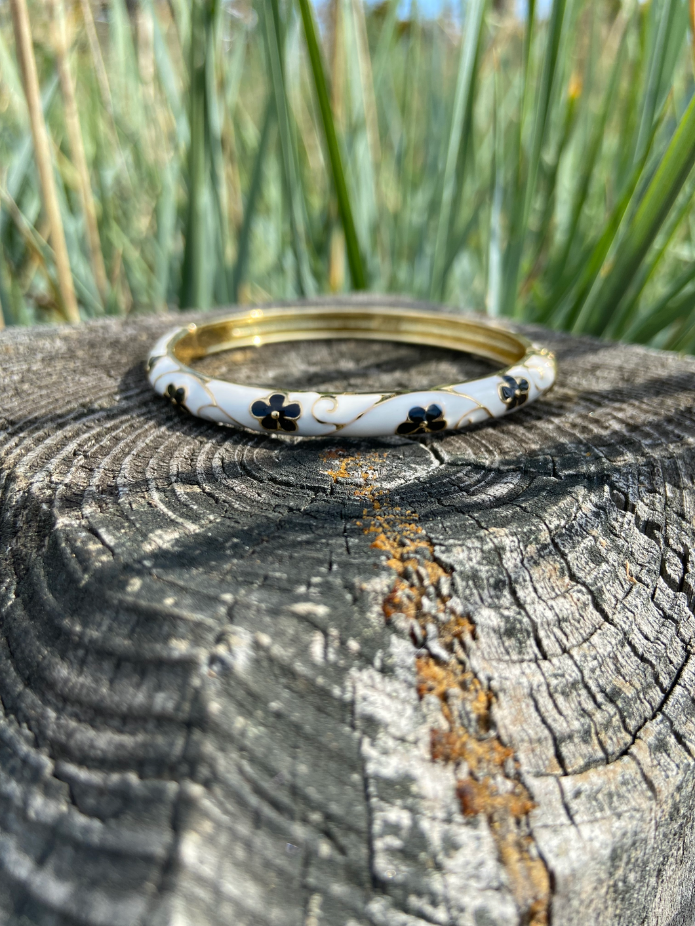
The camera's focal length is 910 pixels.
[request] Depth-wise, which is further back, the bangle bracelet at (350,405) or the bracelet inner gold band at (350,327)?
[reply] bracelet inner gold band
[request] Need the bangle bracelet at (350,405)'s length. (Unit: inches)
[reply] 2.3
